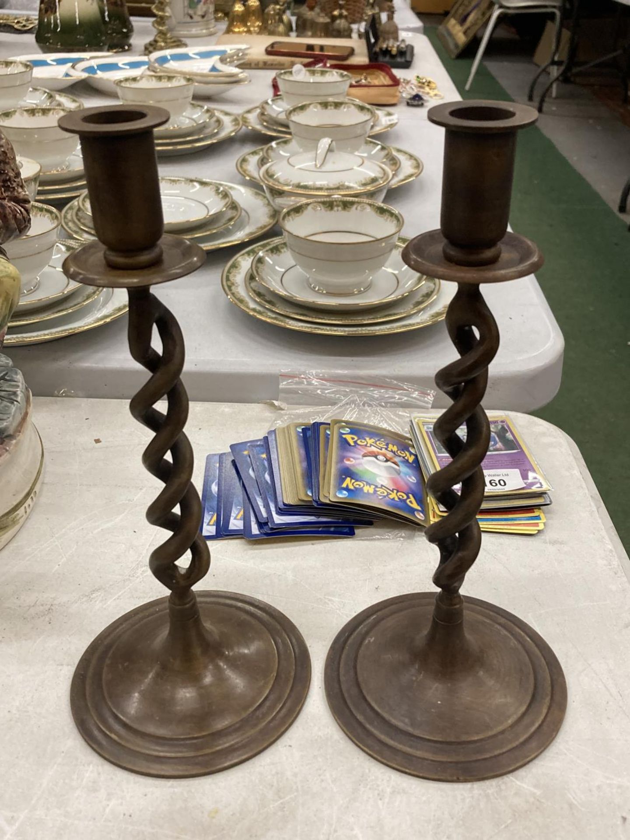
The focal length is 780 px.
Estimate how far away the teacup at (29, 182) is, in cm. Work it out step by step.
Edge pixels: (19, 156), (33, 202)
Real span: about 5.8 cm
Span in pixels = sqrt((33 - 19)^2 + (202 - 156)^2) = 48 px
Distance from the camera = focal length * real span / span in pixels = 780 * 5.8 / 48 = 94.2 cm
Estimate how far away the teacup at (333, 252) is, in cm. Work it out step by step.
Edge pixels: (280, 224), (404, 224)
Real span: about 14.2 cm
Span in pixels = 404 - 280 = 124 px
Distance from the camera = focal length * real span / span in pixels = 780 * 14.2 / 124 = 89.3 cm
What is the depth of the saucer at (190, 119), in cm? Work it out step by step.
Edge pixels: (154, 133), (219, 125)
Real span: about 12.0 cm
Span in pixels = sqrt((219 - 154)^2 + (133 - 125)^2) = 65 px
Distance from the camera = focal length * real span / span in pixels = 780 * 12.0 / 65 = 144.0 cm
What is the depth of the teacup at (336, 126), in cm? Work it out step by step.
Edge pixels: (286, 116), (375, 116)
Real span: about 14.3 cm
Span in pixels = 375 - 286 = 89 px
Distance from the camera = focal length * real span / span in pixels = 780 * 14.3 / 89 = 125.3 cm
